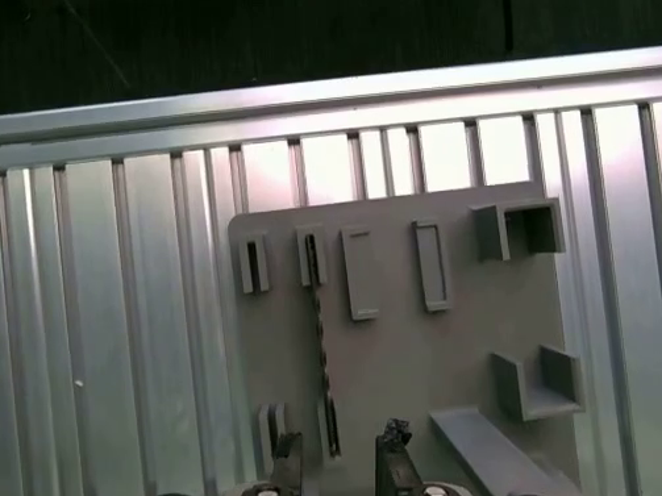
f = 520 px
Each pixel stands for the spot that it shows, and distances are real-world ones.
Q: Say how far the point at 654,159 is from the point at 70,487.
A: 447 mm
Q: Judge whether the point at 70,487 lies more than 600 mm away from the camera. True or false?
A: false
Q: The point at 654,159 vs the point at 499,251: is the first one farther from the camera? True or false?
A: true
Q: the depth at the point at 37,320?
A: 334 mm
